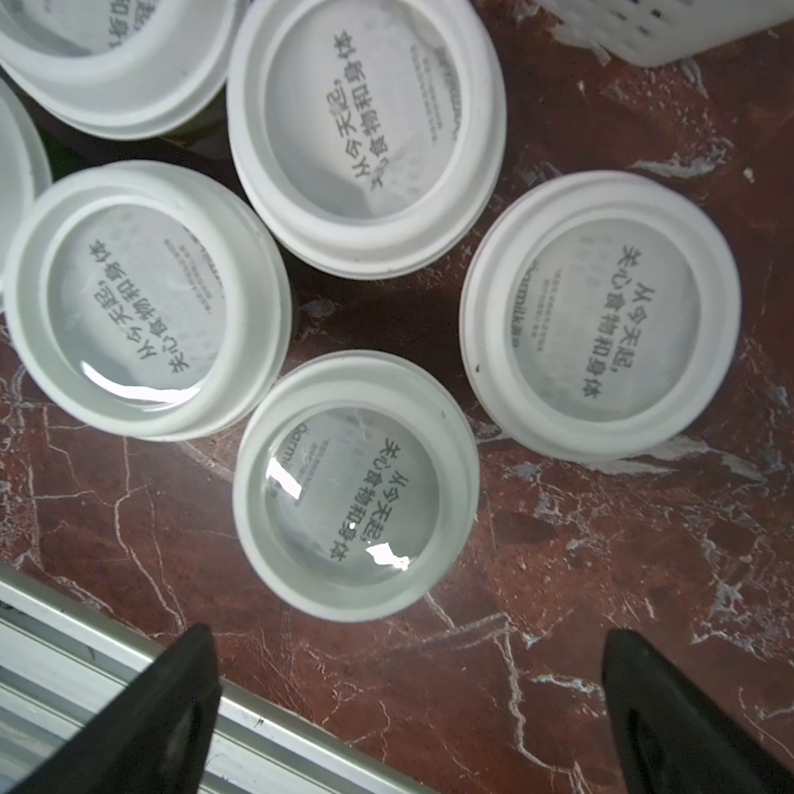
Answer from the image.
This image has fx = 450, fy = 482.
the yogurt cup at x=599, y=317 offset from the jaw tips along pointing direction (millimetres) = 59
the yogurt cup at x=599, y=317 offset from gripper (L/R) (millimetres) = 52 to the right
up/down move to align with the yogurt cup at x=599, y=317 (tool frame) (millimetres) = 50 up
